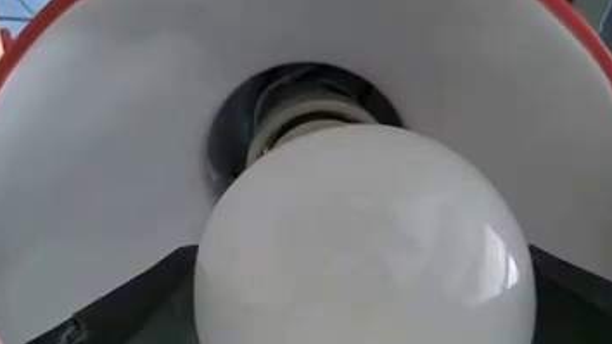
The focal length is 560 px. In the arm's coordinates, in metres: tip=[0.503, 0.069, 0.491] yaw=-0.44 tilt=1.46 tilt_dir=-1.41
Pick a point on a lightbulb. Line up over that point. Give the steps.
Lightbulb: pixel (367, 273)
Where the gripper would land: left of the image
Error right in the image ≈ -0.004 m
Error up in the image ≈ 0.027 m
Image right, in the arm's axes = (cos(yaw), sin(yaw)) = (cos(-0.44), sin(-0.44)) = (0.905, -0.426)
Image up, in the arm's axes = (-sin(yaw), cos(yaw)) = (0.426, 0.905)
Move = error right · image right + error up · image up = -0.004 · (0.905, -0.426) + 0.027 · (0.426, 0.905) = (0.008, 0.026) m
New position = tip + move = (0.503, 0.069) + (0.008, 0.026) = (0.511, 0.095) m
Distance to move = √(0.008² + 0.026²) = 0.027 m
Already lined up (within 0.02 m)? 0.027 ≥ 0.02, so no
